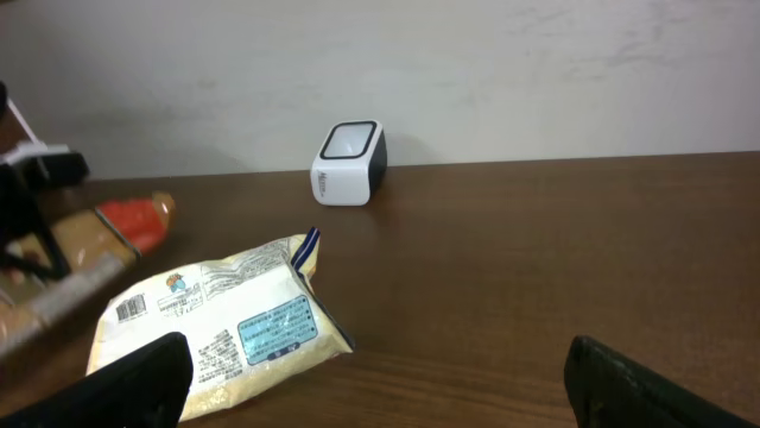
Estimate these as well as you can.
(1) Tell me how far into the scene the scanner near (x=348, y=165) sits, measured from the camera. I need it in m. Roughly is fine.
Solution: 0.54
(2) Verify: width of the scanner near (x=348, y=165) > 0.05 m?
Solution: yes
